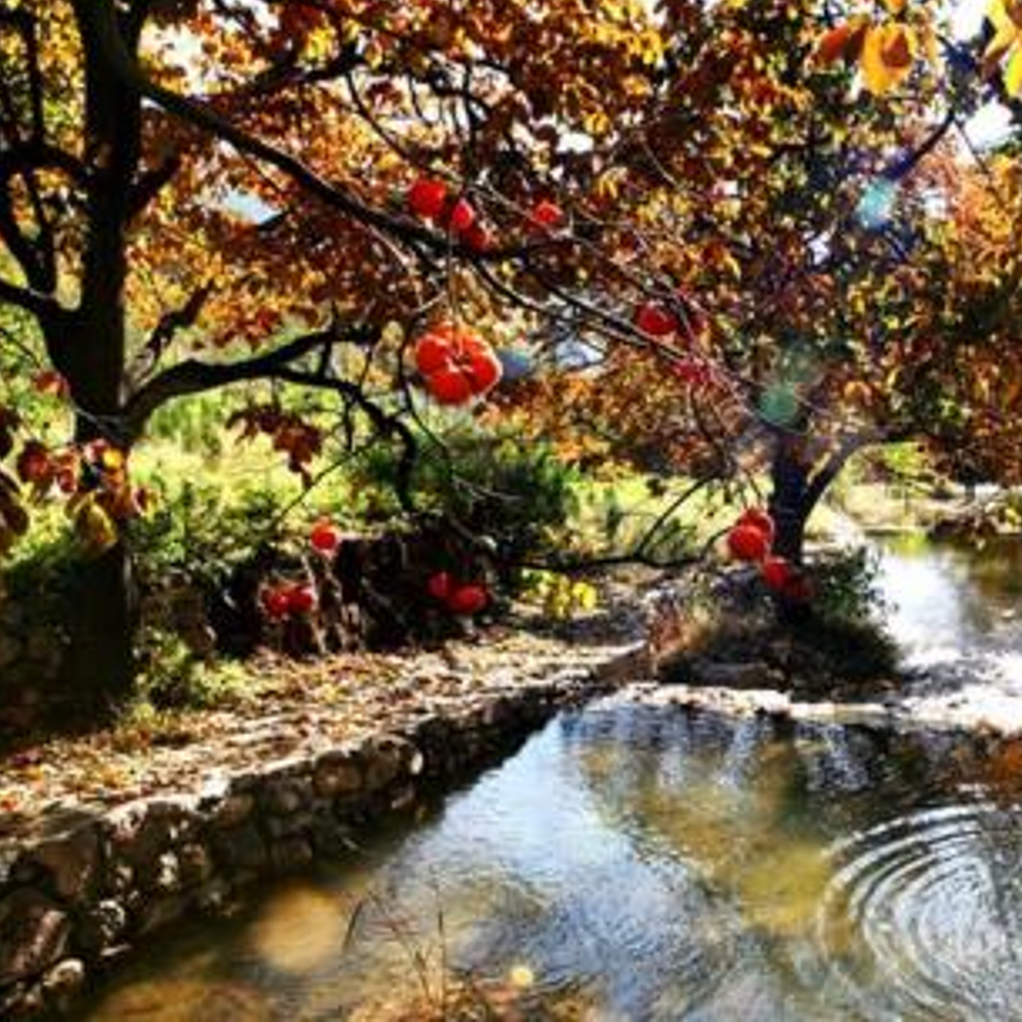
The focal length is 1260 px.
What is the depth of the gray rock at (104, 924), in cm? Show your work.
Opposite edges: (104, 899), (104, 956)
Actual size ≈ 25.9 cm
Size in pixels = 956 - 899 = 57 px
Distance from the camera = focal length × actual size / size in pixels = 1260 × 25.9 / 57 = 572.5 cm
